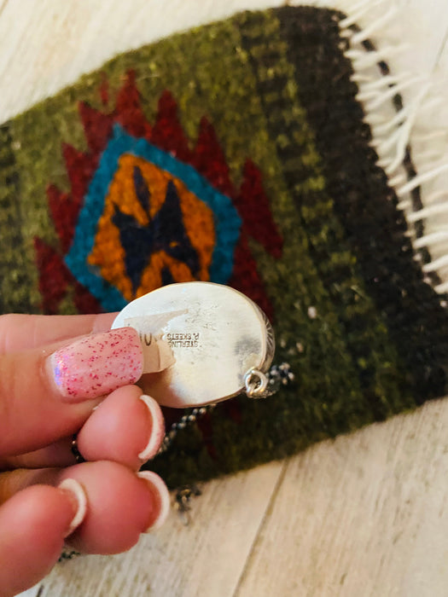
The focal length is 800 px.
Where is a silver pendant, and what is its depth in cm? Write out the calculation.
Location: (200, 344)
Edges: (115, 320), (270, 362)
Size in pixels = √((270 − 115)² + (362 − 320)²) = 161 px
True size ≈ 3.2 cm
Depth = focal length × true size ÷ size in pixels = 800 × 3.2 ÷ 161 = 15.9 cm
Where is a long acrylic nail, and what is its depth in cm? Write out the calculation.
Location: (97, 364)
Edges: (55, 380), (141, 347)
Size in pixels = √((141 − 55)² + (380 − 347)²) = 92 px
True size ≈ 1.8 cm
Depth = focal length × true size ÷ size in pixels = 800 × 1.8 ÷ 92 = 15.7 cm
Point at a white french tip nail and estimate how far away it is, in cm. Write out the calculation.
Location: (154, 429)
Edges: (149, 459), (154, 399)
Size in pixels = √((154 − 149)² + (459 − 399)²) = 60 px
True size ≈ 1.1 cm
Depth = focal length × true size ÷ size in pixels = 800 × 1.1 ÷ 60 = 14.7 cm
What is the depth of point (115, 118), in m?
0.195
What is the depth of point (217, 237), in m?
0.188
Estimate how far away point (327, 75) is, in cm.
18.7
